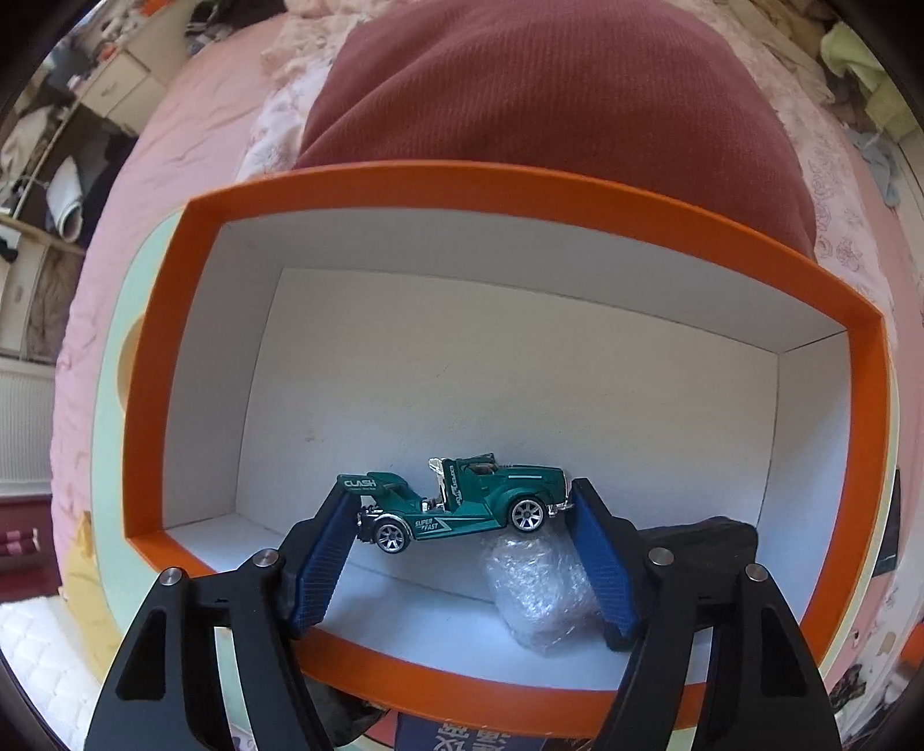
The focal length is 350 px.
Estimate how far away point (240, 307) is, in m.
0.14
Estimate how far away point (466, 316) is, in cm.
13.4
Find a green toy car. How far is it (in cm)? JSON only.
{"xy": [462, 500], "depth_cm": 11.0}
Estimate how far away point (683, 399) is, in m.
0.12
